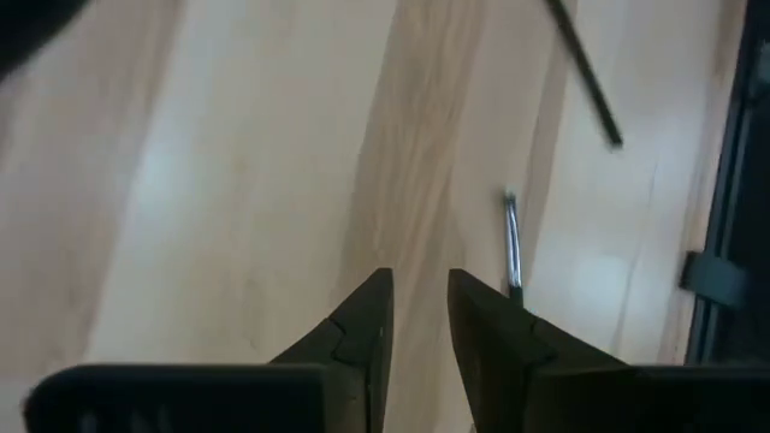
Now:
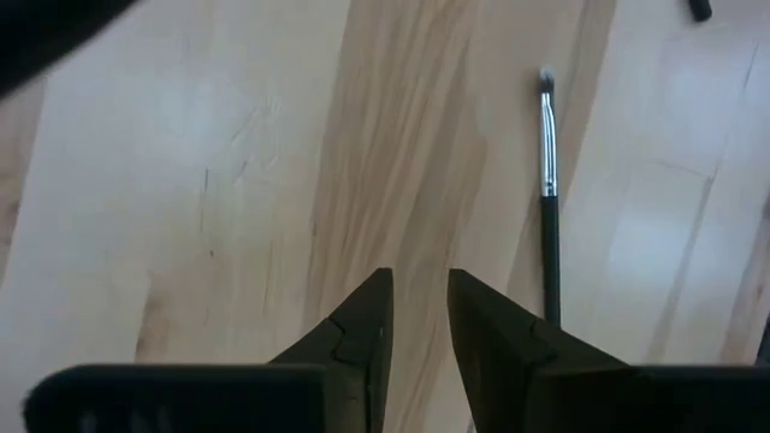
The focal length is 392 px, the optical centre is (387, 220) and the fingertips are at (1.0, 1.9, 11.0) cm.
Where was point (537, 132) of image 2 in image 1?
[504, 235]
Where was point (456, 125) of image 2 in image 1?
[442, 231]
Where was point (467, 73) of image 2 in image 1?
[450, 191]
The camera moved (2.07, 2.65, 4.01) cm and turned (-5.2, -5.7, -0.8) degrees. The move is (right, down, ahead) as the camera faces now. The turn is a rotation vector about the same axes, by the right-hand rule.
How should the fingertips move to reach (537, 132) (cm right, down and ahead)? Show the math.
Same point in image 1: (504, 235)
Lens distortion: small
With the camera's turn undone = (504, 235) rotated by (5.2, 5.7, 0.8) degrees = (548, 201)
Parallax in y = 201 − 132 = 69 px
Pixels from centre = 201 − 220 = -19 px
Depth = (focal length × move down − pixels from centre × move ahead) / parallax = (392 × 2.65 − (-19) × 4.01) / 69 = (1038.8 − (-76.19)) / 69 = 1114.99 / 69 = 16.2 cm
Right of the camera = (x − centre x) × depth / focal length = (537 − 387) × 16.2 / 392 = 6.2 cm
Down from the camera = (y − centre y) × depth / focal length = (132 − 220) × 16.2 / 392 = -3.6 cm
Offset = (right, down, depth) − fingertips = (6.2, -3.6, 16.2) − (1.0, 1.9, 11.0) = (5.2, -5.5, 5.2) cm
If I closed now, would that point be between the fingertips? no
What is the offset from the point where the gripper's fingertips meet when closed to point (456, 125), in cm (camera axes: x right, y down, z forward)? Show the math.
Same point in image 1: (442, 231)
Lens distortion: small
With the camera's turn undone = (442, 231) rotated by (5.2, 5.7, 0.8) degrees = (483, 196)
Parallax in y = 196 − 125 = 71 px
Pixels from centre = 196 − 220 = -24 px
Depth = (focal length × move down − pixels from centre × move ahead) / parallax = (392 × 2.65 − (-24) × 4.01) / 71 = (1038.8 − (-96.24)) / 71 = 1135.04 / 71 = 16.0 cm
Right of the camera = (x − centre x) × depth / focal length = (456 − 387) × 16.0 / 392 = 2.8 cm
Down from the camera = (y − centre y) × depth / focal length = (125 − 220) × 16.0 / 392 = -3.9 cm
Offset = (right, down, depth) − fingertips = (2.8, -3.9, 16.0) − (1.0, 1.9, 11.0) = (1.8, -5.8, 5.0) cm
If I closed now, would that point be between the fingertips? no
